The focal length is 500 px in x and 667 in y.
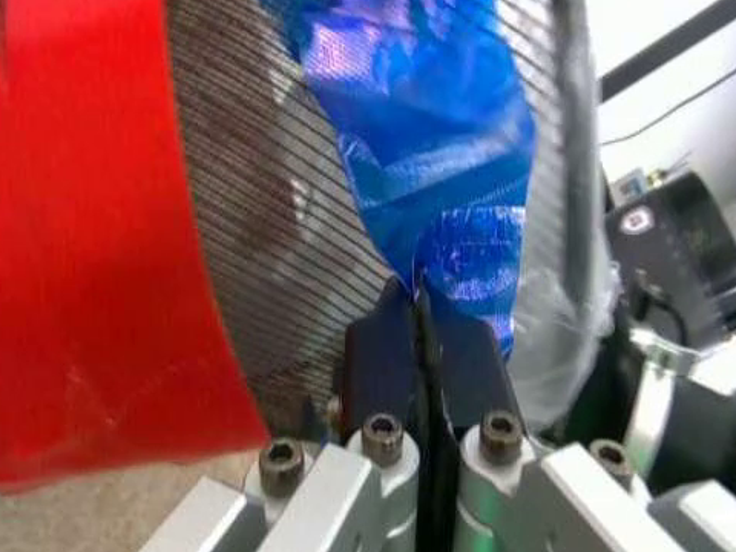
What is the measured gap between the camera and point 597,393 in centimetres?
25.3

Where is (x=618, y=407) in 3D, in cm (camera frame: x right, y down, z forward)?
(12.3, 4.8, 24.1)

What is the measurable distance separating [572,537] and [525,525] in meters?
0.012

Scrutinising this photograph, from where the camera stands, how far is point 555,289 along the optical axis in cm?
15.0

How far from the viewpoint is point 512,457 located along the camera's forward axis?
0.088 metres

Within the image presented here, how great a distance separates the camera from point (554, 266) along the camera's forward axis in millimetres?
147

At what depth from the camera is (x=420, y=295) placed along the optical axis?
13.6cm

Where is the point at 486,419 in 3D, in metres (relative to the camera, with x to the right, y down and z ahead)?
(0.022, 0.020, 0.092)

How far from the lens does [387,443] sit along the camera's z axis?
86 millimetres

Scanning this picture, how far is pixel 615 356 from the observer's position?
0.244 meters

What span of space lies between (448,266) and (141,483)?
1.418 ft

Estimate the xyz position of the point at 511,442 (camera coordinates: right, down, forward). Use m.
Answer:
(0.025, 0.022, 0.087)

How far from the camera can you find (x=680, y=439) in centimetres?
22.5

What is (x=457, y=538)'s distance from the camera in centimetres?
9.2
